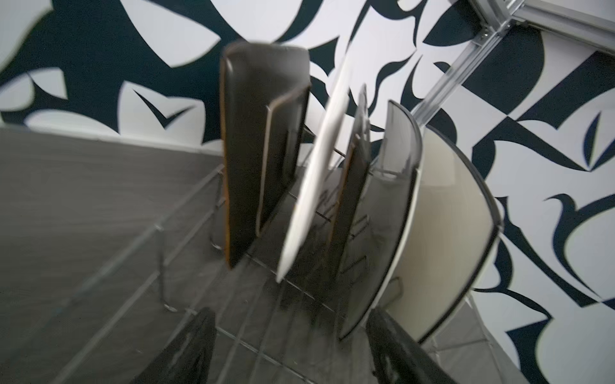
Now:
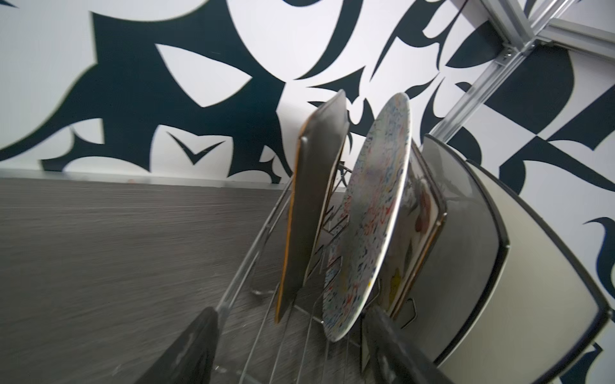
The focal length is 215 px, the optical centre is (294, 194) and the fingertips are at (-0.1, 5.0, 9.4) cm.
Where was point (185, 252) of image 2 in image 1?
[147, 206]
